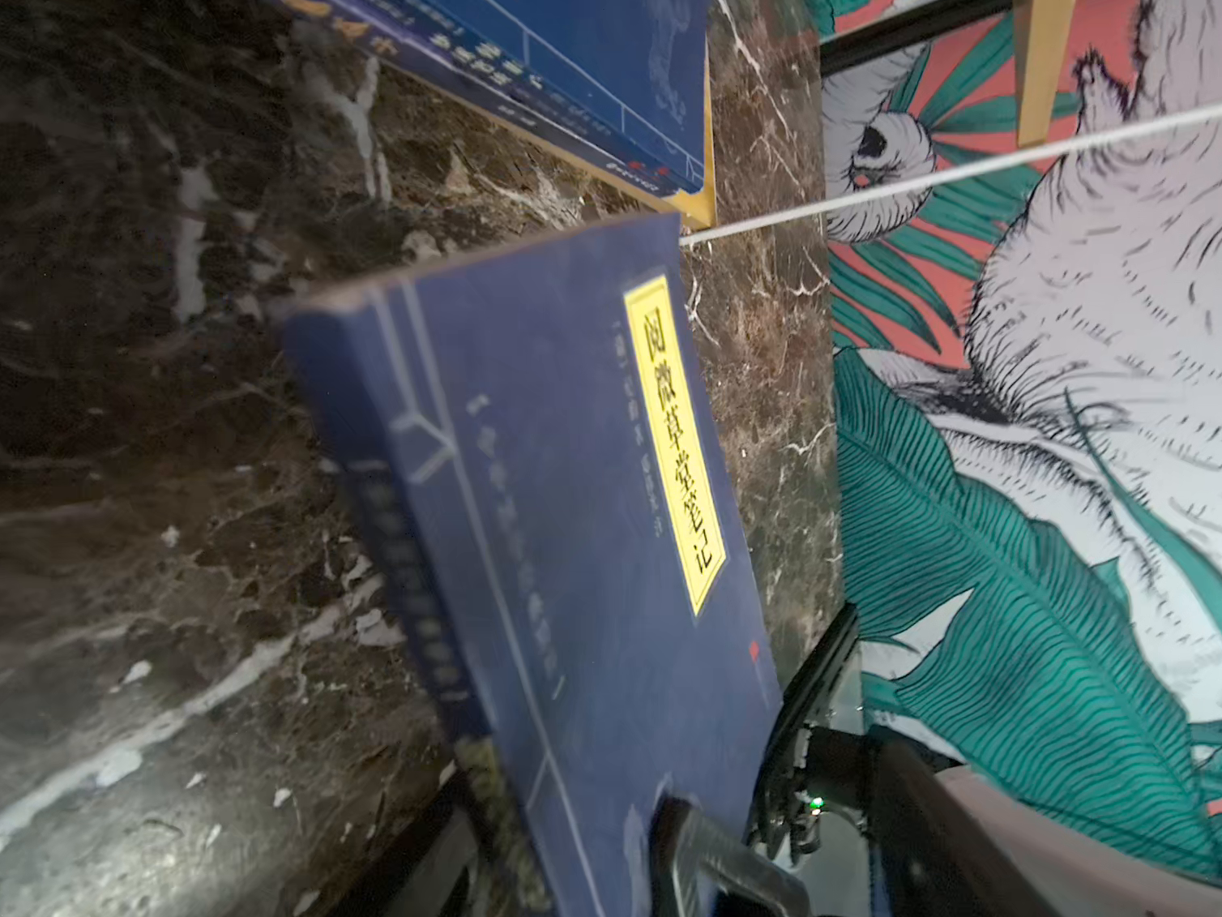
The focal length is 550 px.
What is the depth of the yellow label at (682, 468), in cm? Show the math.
True size ≈ 8.6 cm
Edges: (643, 285), (709, 589)
Apparent size = √((709 − 643)² + (589 − 285)²) = 311 px
Distance = focal length × true size ÷ apparent size = 550 × 8.6 ÷ 311 = 15.2 cm
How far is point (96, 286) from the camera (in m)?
0.13
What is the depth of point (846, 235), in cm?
77.8
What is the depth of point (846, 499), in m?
0.82
